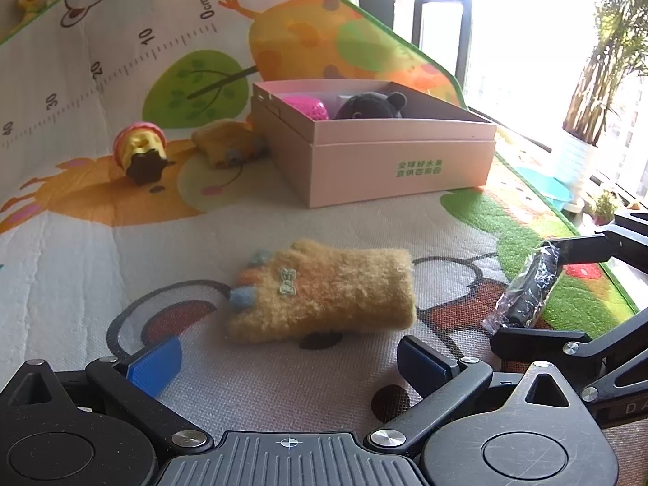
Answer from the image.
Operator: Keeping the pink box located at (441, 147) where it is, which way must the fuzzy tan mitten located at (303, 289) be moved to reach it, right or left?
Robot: Right
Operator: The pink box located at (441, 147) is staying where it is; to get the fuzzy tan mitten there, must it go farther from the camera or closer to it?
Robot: Farther
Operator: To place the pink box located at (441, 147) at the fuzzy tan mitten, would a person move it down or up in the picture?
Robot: Down
